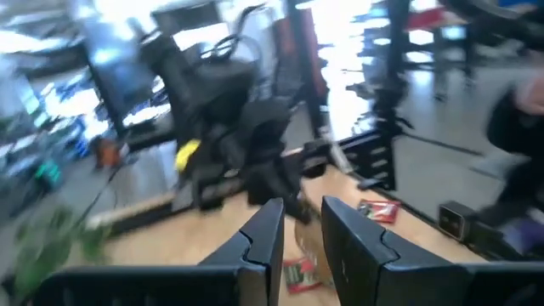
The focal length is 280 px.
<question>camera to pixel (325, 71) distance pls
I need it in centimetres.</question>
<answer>72.5</answer>
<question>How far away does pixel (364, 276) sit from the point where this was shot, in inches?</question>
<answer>2.7</answer>
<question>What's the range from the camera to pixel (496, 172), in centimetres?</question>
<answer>73.8</answer>
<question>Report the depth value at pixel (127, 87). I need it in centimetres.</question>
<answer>109.7</answer>
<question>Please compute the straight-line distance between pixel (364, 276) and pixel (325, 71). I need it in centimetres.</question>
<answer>71.3</answer>
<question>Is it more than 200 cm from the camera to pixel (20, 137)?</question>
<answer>yes</answer>
